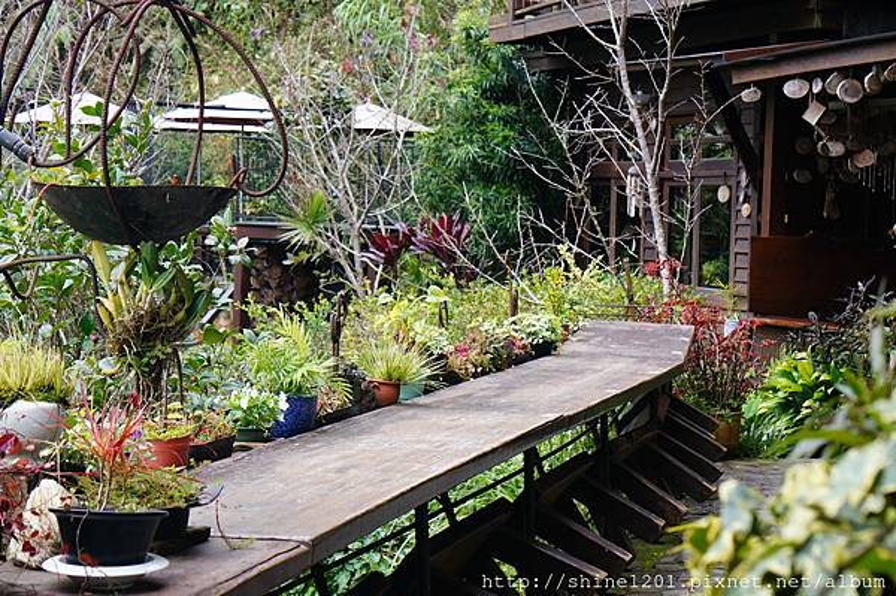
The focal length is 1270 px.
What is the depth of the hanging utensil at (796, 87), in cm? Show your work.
Edges: (782, 89), (810, 89)
True size ≈ 23.2 cm
Size in the image = 810 - 782 = 28 px
Depth = focal length * true size / size in the image = 1270 * 23.2 / 28 = 1052.3 cm
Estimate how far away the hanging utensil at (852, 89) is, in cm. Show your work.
Edges: (836, 91), (864, 91)
True size ≈ 22.5 cm
Size in the image = 864 - 836 = 28 px
Depth = focal length * true size / size in the image = 1270 * 22.5 / 28 = 1020.5 cm
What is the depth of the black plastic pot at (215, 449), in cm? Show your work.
Edges: (189, 455), (234, 443)
True size ≈ 14.5 cm
Size in the image = sqrt((234 - 189)^2 + (455 - 443)^2) = 47 px
Depth = focal length * true size / size in the image = 1270 * 14.5 / 47 = 391.8 cm
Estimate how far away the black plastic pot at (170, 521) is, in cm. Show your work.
Edges: (189, 506), (155, 541)
True size ≈ 10.4 cm
Size in the image = sqrt((189 - 155)^2 + (541 - 506)^2) = 49 px
Depth = focal length * true size / size in the image = 1270 * 10.4 / 49 = 269.6 cm
